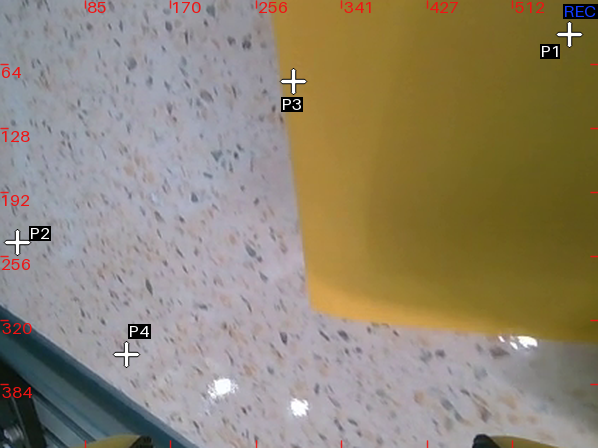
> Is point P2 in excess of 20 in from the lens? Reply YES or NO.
NO
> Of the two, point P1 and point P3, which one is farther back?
point P3
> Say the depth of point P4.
approximately 8.5 in
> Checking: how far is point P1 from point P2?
approximately 9.8 in
